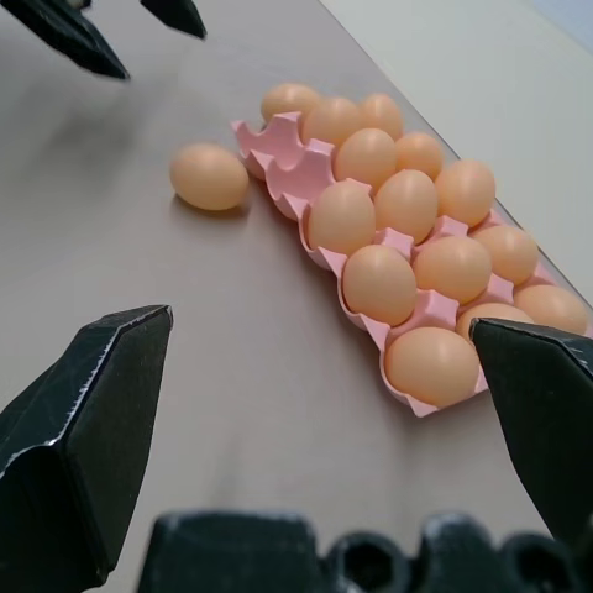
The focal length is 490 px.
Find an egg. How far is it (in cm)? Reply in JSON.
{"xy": [377, 281], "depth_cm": 24.9}
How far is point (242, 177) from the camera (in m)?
0.30
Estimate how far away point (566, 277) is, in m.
0.35
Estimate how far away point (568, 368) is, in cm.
7.0
